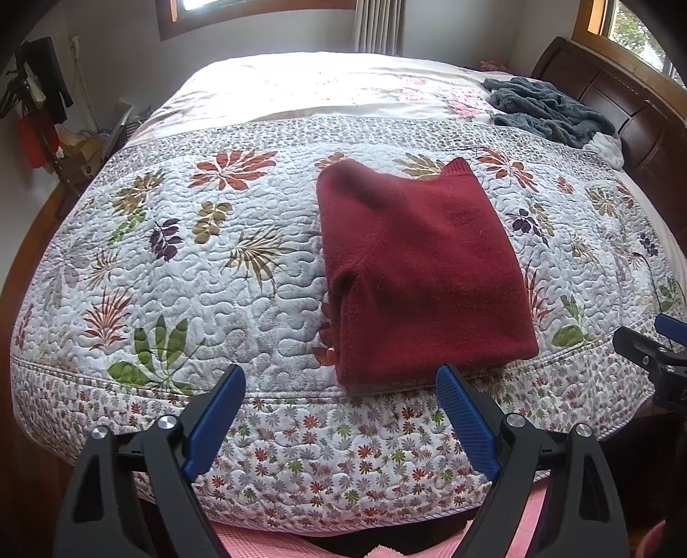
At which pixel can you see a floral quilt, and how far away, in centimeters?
(236, 274), 31.3 centimeters

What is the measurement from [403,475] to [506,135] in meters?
0.827

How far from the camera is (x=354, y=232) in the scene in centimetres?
28.4

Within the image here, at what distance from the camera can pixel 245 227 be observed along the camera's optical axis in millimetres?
361

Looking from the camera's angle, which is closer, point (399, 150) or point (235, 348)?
point (235, 348)

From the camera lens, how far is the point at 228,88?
0.761 metres

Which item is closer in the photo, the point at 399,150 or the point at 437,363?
the point at 437,363

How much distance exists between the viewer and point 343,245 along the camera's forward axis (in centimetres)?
27.2

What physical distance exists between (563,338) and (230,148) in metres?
0.703

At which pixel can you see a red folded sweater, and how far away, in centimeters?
(420, 274), 27.6 centimeters

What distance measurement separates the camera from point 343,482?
198mm

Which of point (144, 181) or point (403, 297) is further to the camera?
point (144, 181)

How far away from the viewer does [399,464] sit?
212mm

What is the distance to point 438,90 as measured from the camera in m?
0.783

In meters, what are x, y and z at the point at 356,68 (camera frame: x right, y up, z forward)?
(0.057, 0.908, 0.899)

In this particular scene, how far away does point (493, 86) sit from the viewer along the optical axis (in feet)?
2.746

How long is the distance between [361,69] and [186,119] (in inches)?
28.85

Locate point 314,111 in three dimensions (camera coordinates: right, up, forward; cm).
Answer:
(-7.7, 44.8, 61.7)

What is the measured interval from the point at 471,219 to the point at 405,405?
9.47 inches
